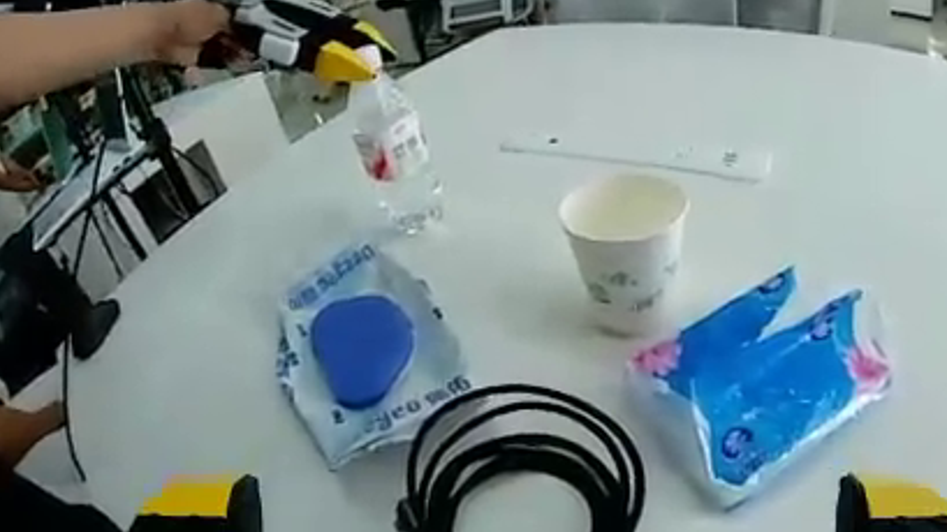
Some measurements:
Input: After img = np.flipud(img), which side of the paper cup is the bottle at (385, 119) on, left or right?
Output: left
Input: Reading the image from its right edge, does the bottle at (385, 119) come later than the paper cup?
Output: yes
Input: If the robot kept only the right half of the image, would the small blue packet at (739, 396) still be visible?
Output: yes
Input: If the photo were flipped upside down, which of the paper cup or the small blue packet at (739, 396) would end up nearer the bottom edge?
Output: the paper cup
